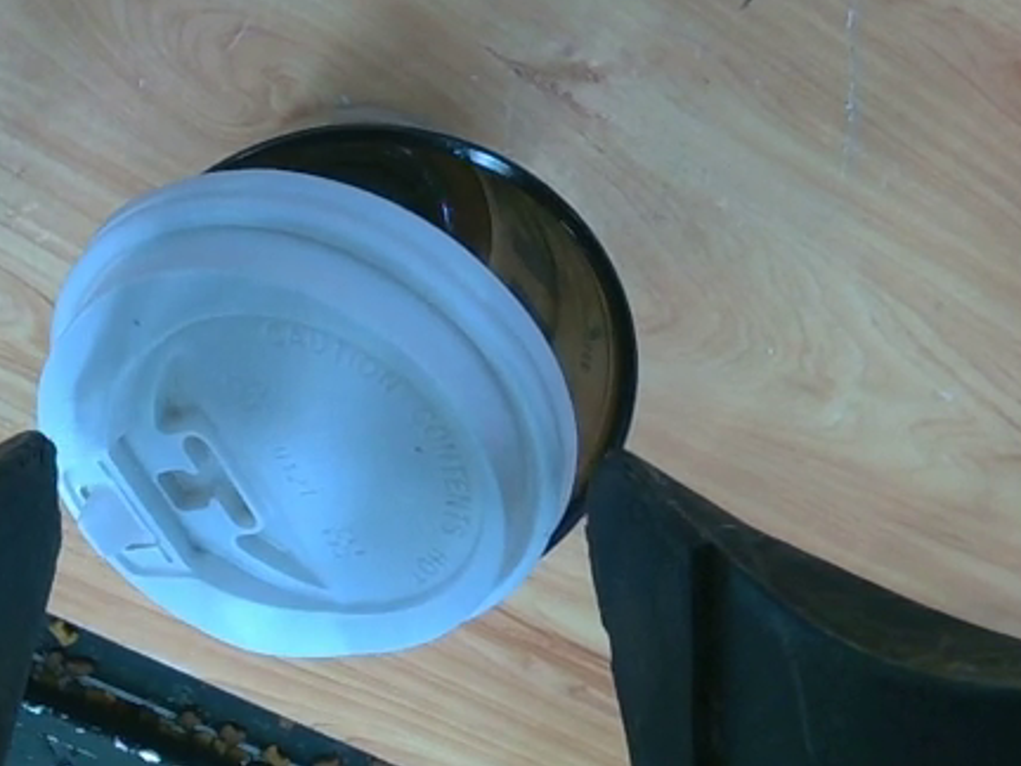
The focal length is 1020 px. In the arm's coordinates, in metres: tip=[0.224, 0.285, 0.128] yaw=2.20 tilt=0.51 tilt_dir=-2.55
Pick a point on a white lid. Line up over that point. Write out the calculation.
White lid: at (306, 410)
Going straight down, the gripper lands at: (320, 456)
Gap right in the picture ≈ -0.002 m
Gap up in the picture ≈ 0.008 m
Picture right, in the arm's axes = (cos(yaw), sin(yaw)) = (cos(2.20), sin(2.20)) = (-0.589, 0.808)
Picture up, in the arm's axes = (-sin(yaw), cos(yaw)) = (-0.808, -0.589)
Move = gap right × picture right + gap up × picture up = -0.002 × (-0.589, 0.808) + 0.008 × (-0.808, -0.589) = (-0.005, -0.006) m
Target = tip + move = (0.224, 0.285) + (-0.005, -0.006) = (0.219, 0.279) m
Distance to move = √((-0.005)² + (-0.006)²) = 0.008 m
Already lined up (within 0.02 m)? 0.008 < 0.02, so yes
